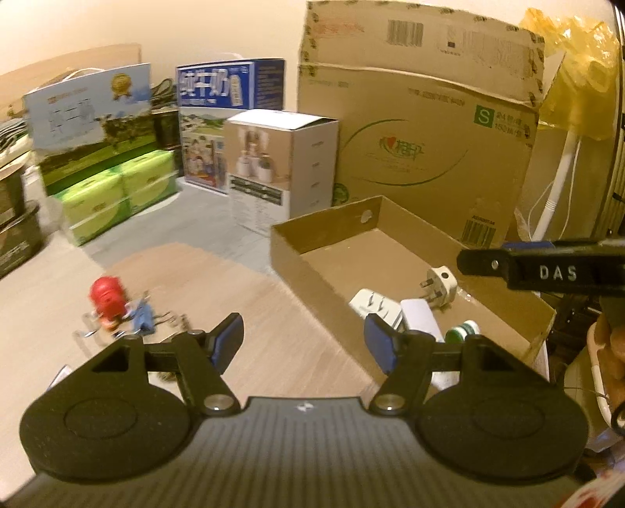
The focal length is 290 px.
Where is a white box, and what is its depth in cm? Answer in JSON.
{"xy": [281, 168], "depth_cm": 38.7}
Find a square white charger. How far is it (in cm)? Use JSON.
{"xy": [371, 303], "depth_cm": 31.0}
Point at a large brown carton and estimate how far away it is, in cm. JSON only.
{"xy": [430, 156], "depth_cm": 40.0}
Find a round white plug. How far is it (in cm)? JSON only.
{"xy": [443, 283], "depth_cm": 32.0}
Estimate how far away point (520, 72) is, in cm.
26.6
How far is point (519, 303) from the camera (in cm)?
29.9
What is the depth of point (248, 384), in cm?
25.6
